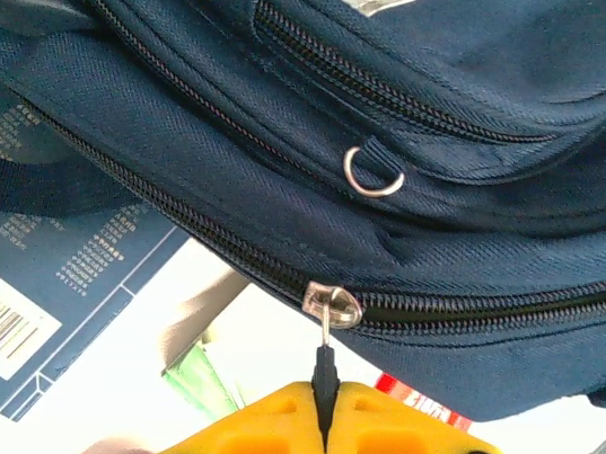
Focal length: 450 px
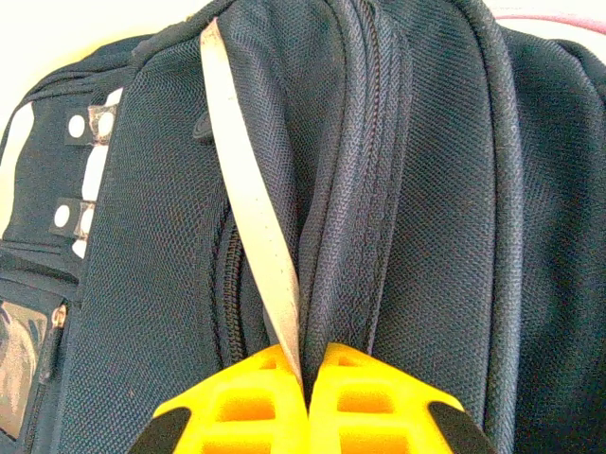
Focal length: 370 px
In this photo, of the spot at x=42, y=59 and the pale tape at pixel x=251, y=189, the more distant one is the spot at x=42, y=59.
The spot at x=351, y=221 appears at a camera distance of 86 mm.
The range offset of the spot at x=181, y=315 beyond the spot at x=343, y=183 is 28 mm.
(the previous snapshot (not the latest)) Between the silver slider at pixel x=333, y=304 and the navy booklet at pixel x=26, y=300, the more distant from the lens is the navy booklet.
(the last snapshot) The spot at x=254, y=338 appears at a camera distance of 102 mm.
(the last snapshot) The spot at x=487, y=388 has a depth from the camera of 81 mm.
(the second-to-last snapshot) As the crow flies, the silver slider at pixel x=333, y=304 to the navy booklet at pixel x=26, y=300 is 161 mm.
